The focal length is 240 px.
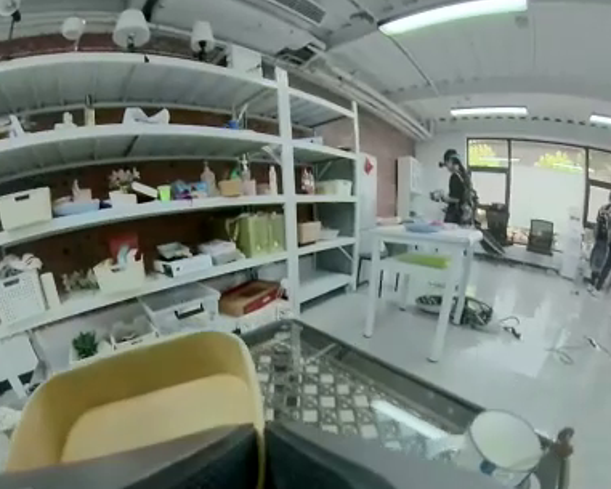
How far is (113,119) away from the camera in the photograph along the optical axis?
4.669 ft

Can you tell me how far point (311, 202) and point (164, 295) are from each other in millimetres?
2023

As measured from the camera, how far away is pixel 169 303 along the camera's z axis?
116.9 centimetres

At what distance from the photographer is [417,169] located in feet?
16.83

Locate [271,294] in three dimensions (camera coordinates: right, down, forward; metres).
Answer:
(-0.273, 0.406, 1.960)

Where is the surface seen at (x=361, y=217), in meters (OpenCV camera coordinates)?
(0.637, -0.316, 2.837)

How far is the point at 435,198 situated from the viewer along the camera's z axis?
291.4cm

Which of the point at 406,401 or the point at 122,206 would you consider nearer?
the point at 406,401

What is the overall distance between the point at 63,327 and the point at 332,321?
214.3 centimetres

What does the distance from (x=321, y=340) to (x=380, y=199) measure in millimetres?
4467

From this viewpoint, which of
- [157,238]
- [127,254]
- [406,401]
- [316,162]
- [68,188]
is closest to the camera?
[406,401]

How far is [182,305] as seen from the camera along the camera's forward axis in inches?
46.12

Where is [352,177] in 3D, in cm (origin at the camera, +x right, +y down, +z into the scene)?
(51.1, -74.0, 273.2)

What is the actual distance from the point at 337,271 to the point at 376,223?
2.779ft

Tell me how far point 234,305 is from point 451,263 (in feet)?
4.67

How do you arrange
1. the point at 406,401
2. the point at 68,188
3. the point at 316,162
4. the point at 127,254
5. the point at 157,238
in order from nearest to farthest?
the point at 406,401, the point at 127,254, the point at 68,188, the point at 157,238, the point at 316,162

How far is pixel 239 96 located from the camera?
6.098ft

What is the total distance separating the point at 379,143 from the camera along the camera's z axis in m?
4.46

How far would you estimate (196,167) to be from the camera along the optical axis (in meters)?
1.93

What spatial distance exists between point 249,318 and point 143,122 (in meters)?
1.43

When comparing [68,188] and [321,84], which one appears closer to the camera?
[68,188]

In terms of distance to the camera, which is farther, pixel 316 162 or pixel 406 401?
pixel 316 162

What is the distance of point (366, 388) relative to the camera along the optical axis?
364mm
